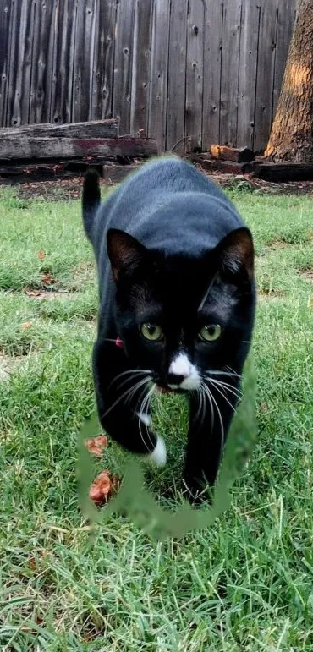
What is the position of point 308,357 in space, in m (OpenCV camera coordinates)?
(0.53, 0.11, 2.61)

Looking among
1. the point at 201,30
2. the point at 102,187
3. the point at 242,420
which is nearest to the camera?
the point at 242,420

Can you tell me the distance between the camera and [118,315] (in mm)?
1859

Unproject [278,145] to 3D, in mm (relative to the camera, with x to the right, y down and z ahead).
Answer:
(1234, -1819, 7649)

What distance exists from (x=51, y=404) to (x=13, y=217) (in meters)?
3.46

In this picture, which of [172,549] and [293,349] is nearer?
[172,549]

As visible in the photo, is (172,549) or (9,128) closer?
(172,549)

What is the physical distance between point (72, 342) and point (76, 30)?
228 inches

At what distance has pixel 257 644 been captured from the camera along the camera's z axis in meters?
1.29

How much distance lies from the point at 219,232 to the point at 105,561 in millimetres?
877

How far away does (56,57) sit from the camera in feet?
25.9

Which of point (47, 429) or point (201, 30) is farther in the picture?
point (201, 30)

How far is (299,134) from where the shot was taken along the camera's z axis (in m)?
7.54

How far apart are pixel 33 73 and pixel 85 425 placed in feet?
21.5

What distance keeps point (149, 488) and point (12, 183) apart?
17.9 feet

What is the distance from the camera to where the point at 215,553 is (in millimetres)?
1561

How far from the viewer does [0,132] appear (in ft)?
21.8

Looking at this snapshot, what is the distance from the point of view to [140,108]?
26.2ft

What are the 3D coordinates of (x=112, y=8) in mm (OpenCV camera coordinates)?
(-442, -3219, 7716)

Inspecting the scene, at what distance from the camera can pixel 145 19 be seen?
25.3 feet

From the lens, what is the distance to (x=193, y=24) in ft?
25.3

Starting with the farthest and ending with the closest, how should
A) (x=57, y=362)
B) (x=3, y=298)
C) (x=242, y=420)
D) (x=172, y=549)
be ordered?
1. (x=3, y=298)
2. (x=57, y=362)
3. (x=242, y=420)
4. (x=172, y=549)

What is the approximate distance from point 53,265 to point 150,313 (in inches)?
97.1
